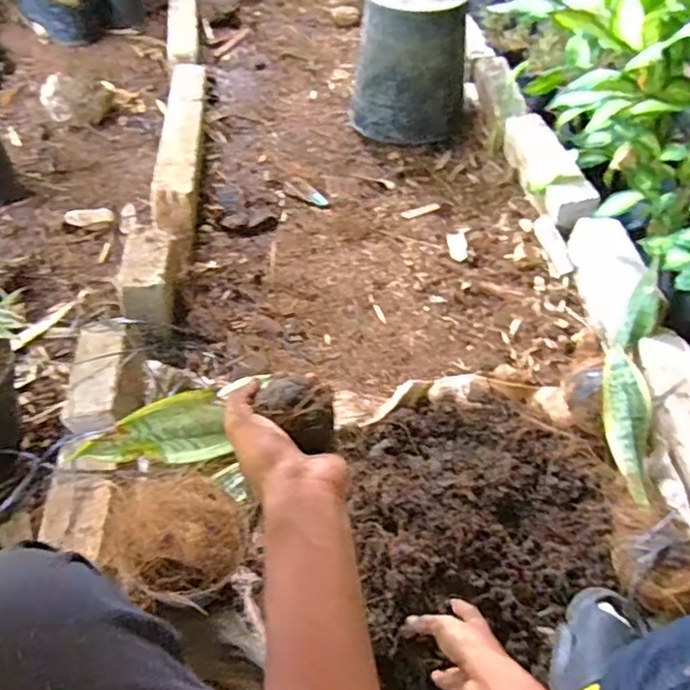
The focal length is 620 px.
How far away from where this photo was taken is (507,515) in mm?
875

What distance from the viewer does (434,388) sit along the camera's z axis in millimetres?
1067

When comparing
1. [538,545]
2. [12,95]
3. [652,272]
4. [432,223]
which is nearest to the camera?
[538,545]

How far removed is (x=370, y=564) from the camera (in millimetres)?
755

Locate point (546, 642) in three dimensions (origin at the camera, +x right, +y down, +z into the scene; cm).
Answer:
(24.2, 36.0, 76.8)

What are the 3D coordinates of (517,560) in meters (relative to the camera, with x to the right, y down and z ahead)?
(0.227, 0.284, 0.834)

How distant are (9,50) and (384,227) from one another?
1.319 metres

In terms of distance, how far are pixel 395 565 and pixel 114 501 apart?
34.1 centimetres

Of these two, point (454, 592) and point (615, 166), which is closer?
point (454, 592)

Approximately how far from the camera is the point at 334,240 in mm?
1374

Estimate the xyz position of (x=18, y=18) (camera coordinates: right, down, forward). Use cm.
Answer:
(-109.3, -109.3, 201.3)

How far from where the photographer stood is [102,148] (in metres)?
1.568

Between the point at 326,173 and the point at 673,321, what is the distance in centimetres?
86.0

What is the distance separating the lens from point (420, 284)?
1281 millimetres

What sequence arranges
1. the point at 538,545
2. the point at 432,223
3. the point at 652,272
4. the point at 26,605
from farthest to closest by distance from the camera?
the point at 432,223 > the point at 652,272 > the point at 538,545 > the point at 26,605

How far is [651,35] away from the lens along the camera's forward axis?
1.117m

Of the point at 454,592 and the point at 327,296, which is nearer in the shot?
the point at 454,592

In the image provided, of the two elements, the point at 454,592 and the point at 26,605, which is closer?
the point at 26,605

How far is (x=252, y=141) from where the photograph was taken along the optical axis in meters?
1.609

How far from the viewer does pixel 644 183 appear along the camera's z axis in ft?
3.758

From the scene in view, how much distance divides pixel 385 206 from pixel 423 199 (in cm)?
10.4

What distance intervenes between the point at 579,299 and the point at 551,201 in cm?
23.3

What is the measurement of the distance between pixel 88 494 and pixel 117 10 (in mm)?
1864
